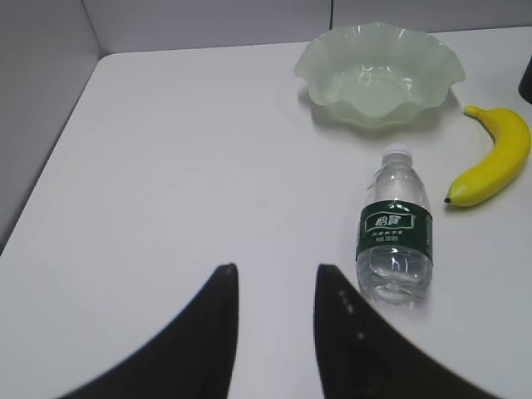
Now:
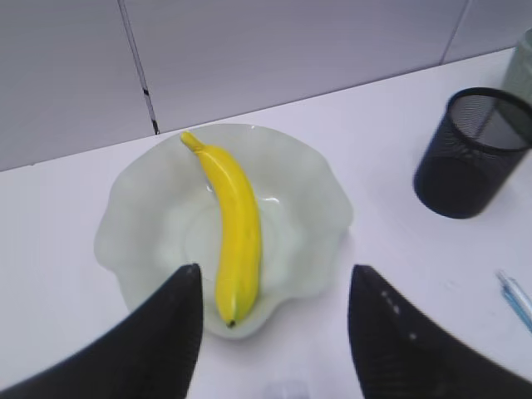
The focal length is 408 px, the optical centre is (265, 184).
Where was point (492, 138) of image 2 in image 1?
out of view
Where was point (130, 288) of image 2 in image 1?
[312, 89]
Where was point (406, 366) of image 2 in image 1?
on the gripper
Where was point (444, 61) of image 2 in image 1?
out of view
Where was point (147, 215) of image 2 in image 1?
[323, 70]
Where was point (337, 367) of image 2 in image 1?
[433, 166]
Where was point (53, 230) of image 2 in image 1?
[262, 75]
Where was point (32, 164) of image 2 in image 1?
[252, 43]
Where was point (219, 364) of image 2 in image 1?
[354, 149]
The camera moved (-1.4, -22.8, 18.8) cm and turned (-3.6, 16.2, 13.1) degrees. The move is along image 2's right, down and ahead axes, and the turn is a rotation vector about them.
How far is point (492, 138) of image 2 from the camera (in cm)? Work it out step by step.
Same point in image 1: out of view, so can't triangulate
Depth: about 39.1 cm
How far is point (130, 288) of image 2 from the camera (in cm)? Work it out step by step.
Same point in image 1: (312, 89)
Lens distortion: small
Corrected for the turn = (312, 89) rotated by (3.6, -16.2, -13.1) degrees = (170, 65)
Parallax in y = 65 - 288 = -223 px
Pixels from centre = 65 - 184 = -119 px
Depth = (focal length * move down - pixels from centre * move ahead) / parallax = (408 * (-22.8) - (-119) * 18.8) / (-223) = (-9302.4 - (-2237.2)) / (-223) = -7065.2 / (-223) = 31.7 cm
